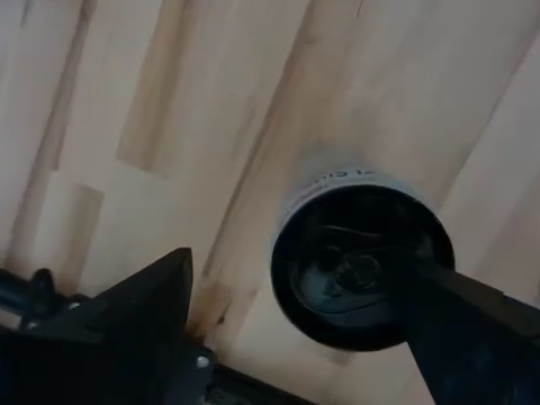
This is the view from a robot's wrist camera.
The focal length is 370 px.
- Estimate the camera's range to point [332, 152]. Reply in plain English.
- From the lens, point [332, 152] is about 25.5 cm away.
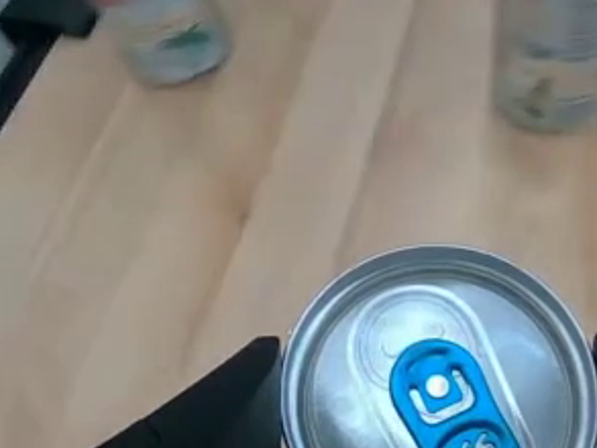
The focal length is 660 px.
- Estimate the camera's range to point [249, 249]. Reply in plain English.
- From the lens, point [249, 249] is about 29.9 cm away.
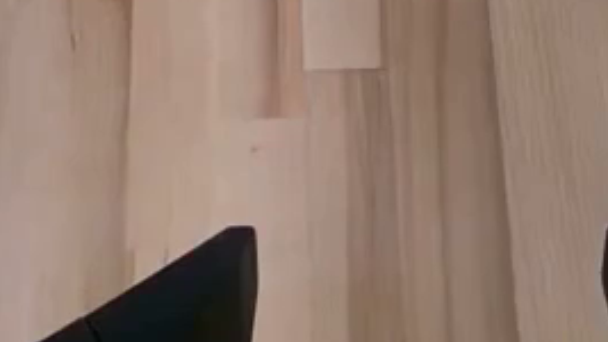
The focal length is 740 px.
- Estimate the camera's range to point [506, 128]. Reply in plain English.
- From the lens, point [506, 128] is about 34.4 cm away.
